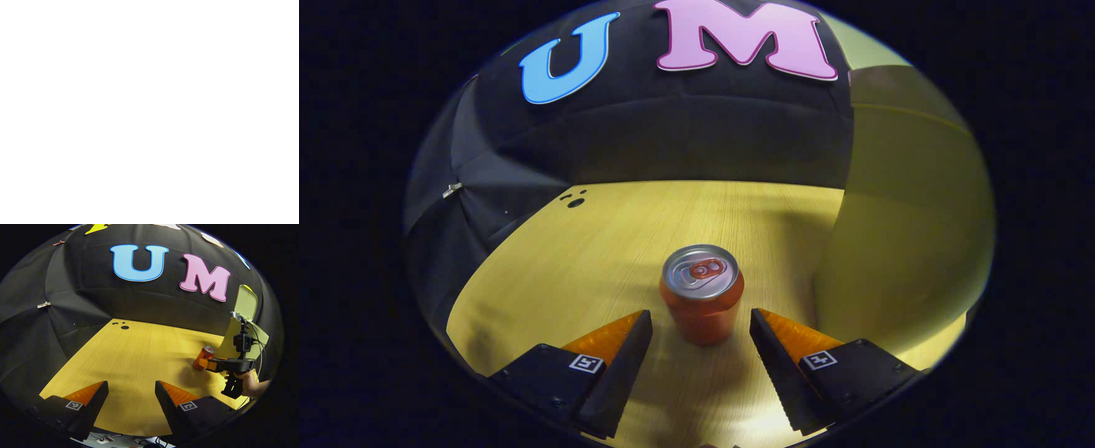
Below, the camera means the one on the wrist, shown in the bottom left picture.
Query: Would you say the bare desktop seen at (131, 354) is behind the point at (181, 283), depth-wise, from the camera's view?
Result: nope
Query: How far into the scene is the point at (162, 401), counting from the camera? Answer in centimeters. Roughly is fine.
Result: 11cm
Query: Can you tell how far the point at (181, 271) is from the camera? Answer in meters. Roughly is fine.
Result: 0.45m
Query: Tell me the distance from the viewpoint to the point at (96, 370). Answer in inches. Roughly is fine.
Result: 12in
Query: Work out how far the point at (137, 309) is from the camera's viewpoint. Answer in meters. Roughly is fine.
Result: 0.63m
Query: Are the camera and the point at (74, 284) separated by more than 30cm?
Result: yep
